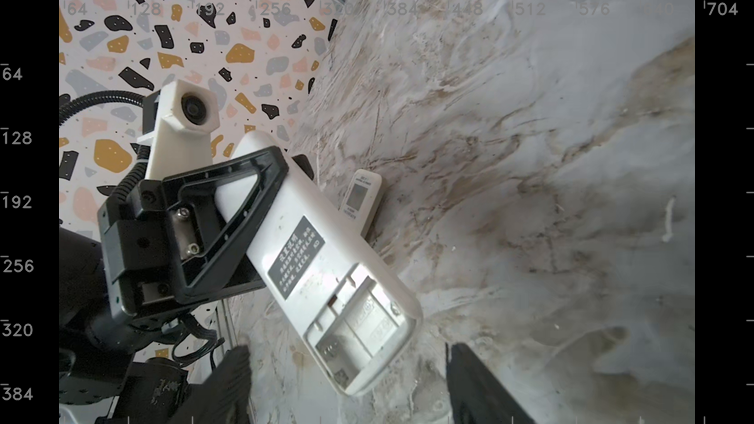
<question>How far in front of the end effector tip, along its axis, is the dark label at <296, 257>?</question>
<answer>5.5 centimetres</answer>
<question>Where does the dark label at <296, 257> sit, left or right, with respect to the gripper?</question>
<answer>left</answer>
